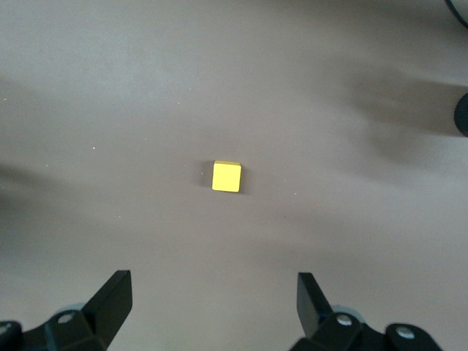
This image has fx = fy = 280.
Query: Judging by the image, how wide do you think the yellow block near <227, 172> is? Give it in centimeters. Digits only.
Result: 4.8
